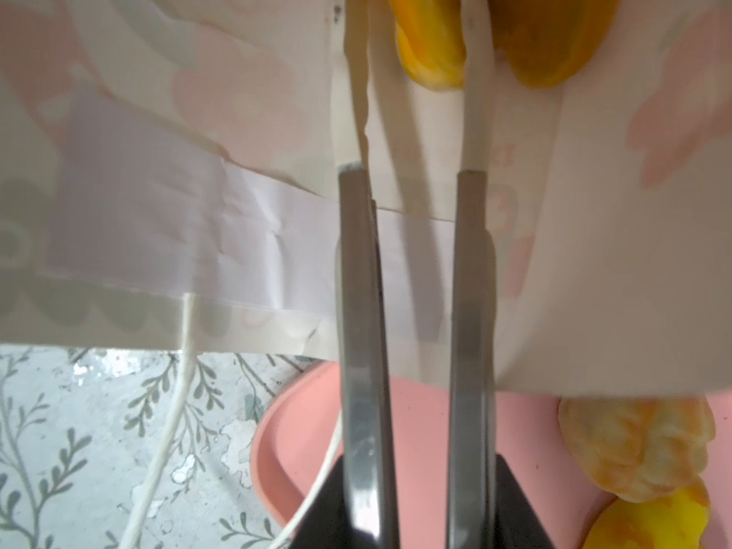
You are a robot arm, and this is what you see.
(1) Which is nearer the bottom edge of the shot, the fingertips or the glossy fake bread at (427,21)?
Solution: the fingertips
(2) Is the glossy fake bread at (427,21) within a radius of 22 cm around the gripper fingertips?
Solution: yes
